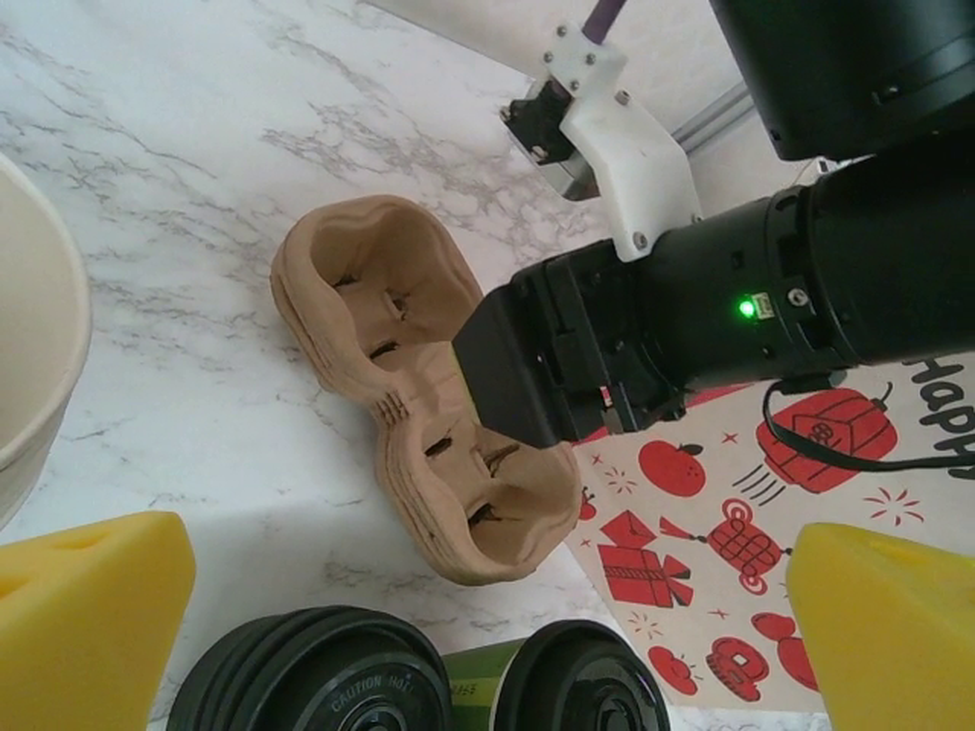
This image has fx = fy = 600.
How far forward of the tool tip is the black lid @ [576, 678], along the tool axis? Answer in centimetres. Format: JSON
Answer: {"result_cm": 7.2}
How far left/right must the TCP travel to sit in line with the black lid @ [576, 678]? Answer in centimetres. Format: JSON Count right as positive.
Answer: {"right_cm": 3.3}
